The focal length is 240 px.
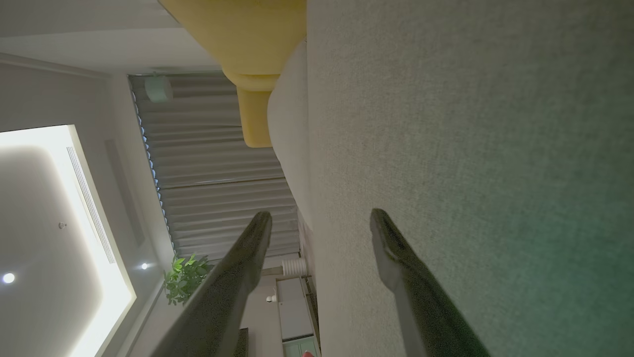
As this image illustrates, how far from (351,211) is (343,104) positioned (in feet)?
0.31

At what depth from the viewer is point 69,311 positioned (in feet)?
7.12

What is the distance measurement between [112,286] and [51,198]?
4.057ft

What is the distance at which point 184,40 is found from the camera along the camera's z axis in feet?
5.77

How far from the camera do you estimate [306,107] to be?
1.949ft

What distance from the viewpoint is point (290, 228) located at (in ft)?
14.13

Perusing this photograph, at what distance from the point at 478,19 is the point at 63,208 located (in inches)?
130.20

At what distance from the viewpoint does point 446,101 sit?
10.6 centimetres

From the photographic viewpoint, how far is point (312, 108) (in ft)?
1.08

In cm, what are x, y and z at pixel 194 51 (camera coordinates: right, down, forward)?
(-106.9, -128.5, 209.5)

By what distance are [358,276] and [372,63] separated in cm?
16.9

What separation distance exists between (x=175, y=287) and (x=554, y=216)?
3.88 m

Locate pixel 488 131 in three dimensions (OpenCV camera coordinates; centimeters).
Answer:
(6.4, -2.5, 9.1)

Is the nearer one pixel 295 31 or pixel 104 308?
pixel 295 31

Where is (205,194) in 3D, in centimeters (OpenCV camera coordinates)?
(-174.6, -6.6, 379.7)

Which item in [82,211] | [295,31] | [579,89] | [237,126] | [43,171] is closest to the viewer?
[579,89]

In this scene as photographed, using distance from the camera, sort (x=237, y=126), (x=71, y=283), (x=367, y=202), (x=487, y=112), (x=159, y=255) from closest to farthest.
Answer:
(x=487, y=112) < (x=367, y=202) < (x=71, y=283) < (x=237, y=126) < (x=159, y=255)

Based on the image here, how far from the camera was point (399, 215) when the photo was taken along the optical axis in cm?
14.9

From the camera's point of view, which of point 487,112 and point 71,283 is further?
point 71,283

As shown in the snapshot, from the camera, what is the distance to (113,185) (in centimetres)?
303.5

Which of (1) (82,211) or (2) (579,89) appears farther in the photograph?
(1) (82,211)

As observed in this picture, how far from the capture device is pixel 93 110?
2753mm

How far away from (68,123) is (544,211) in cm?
355.3
